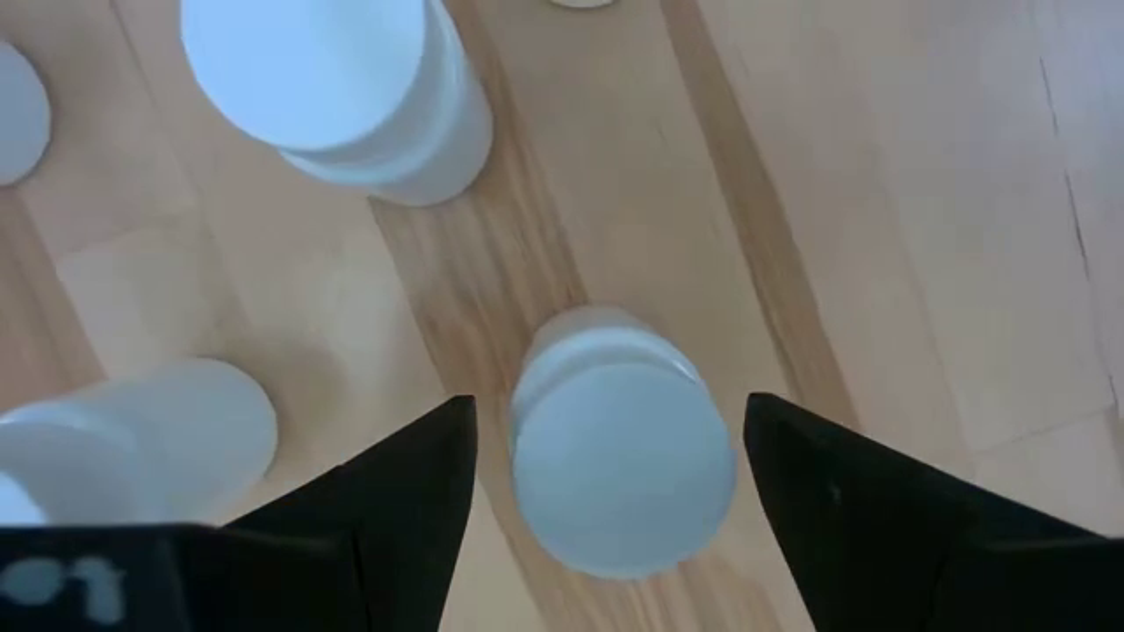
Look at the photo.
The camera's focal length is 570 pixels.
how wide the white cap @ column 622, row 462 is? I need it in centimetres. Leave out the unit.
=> 3.4
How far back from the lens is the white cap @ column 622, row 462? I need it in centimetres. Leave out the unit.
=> 8.7
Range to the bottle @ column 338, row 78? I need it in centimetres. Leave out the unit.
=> 8.1
